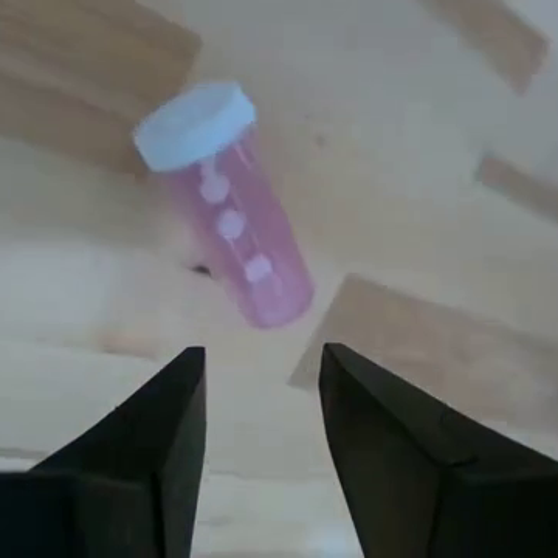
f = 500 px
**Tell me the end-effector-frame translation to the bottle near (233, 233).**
Left: 6 millimeters; up: 20 millimeters; forward: 38 millimeters

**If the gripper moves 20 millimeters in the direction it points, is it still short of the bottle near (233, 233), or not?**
Yes

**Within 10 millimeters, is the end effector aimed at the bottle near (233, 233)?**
No

